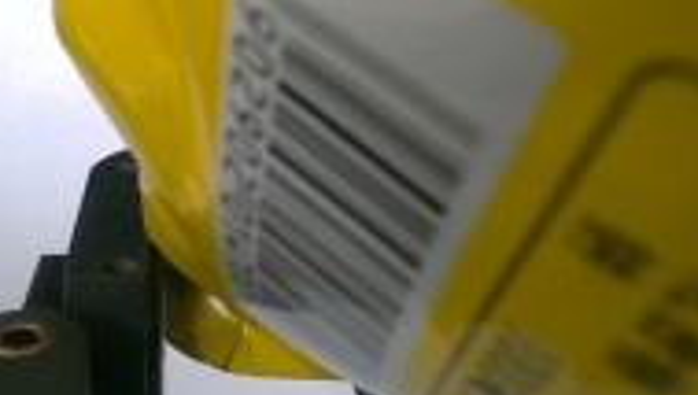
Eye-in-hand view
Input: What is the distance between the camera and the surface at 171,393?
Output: Roughly 211 millimetres.
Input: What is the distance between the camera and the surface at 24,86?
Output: Roughly 287 millimetres.
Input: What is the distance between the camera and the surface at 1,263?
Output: Roughly 236 millimetres.
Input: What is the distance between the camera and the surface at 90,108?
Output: Roughly 279 millimetres.
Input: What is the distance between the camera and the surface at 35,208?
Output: Roughly 250 millimetres.
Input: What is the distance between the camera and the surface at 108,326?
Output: Roughly 76 millimetres.
